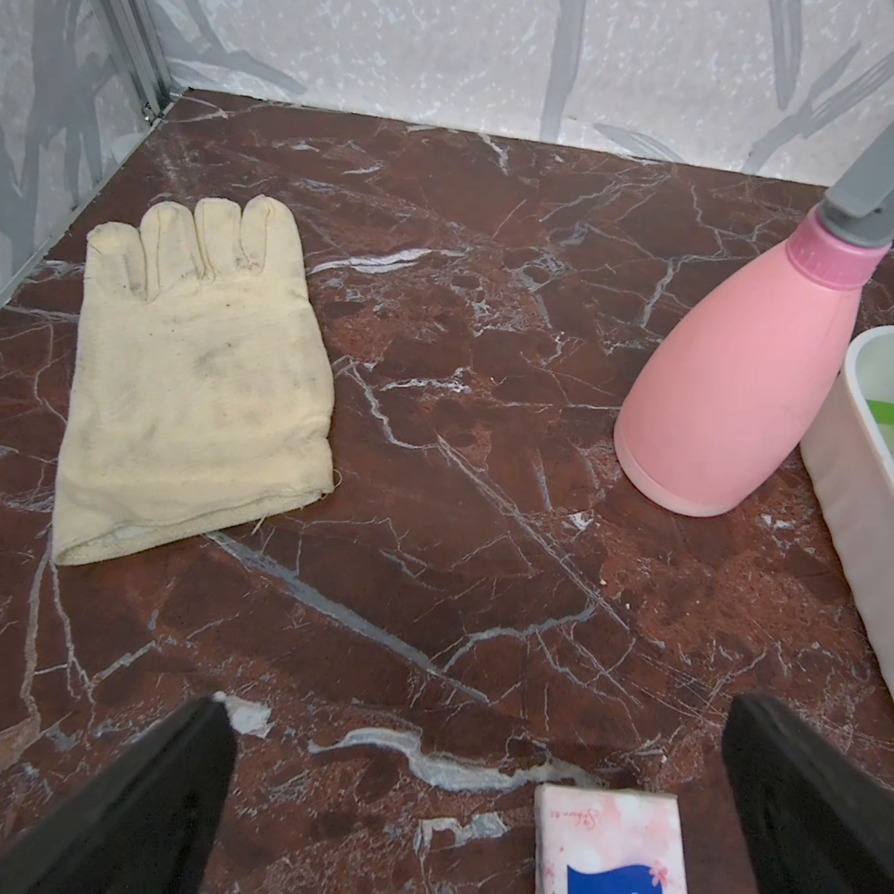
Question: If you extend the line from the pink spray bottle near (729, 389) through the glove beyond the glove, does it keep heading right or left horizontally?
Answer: left

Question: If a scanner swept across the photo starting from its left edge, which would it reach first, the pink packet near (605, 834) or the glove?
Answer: the glove

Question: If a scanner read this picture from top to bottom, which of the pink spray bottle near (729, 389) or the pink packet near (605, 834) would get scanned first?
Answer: the pink spray bottle

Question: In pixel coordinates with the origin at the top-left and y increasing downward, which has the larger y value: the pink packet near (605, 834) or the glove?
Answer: the pink packet

